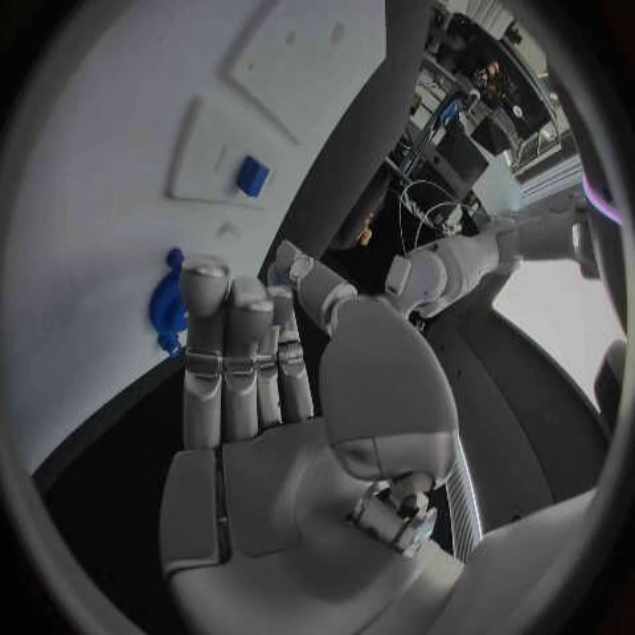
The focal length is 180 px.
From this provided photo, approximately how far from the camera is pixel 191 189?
88 mm

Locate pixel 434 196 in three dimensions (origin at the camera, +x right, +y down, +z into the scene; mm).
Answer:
(785, -619, 886)

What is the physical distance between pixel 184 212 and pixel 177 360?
0.616 feet

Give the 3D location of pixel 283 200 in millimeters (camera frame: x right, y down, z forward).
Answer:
(-36, -118, 205)

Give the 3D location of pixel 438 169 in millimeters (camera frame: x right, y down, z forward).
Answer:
(748, -696, 760)

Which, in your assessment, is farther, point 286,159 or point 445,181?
point 445,181

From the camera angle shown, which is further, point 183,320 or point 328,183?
point 328,183

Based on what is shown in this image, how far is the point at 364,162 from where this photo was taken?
0.354m

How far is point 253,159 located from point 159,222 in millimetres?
75

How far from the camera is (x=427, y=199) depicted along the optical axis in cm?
94.1

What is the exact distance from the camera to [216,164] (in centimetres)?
9.2

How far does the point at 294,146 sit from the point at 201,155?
0.331 feet

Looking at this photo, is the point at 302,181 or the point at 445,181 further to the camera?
the point at 445,181

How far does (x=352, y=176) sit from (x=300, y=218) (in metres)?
0.182

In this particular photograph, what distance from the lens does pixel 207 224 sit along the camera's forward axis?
0.412 ft

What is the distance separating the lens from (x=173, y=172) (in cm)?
7.4

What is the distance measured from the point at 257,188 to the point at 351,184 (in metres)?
0.362

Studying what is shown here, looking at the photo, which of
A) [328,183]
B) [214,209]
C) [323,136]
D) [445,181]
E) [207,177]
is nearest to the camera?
[207,177]

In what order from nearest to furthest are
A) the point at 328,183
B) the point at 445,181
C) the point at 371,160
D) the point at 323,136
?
the point at 323,136, the point at 328,183, the point at 371,160, the point at 445,181

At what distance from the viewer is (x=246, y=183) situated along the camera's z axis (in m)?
0.113

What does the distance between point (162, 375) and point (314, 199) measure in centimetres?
32.5

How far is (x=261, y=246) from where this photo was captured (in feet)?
0.769

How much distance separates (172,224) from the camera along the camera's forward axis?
9.6 cm
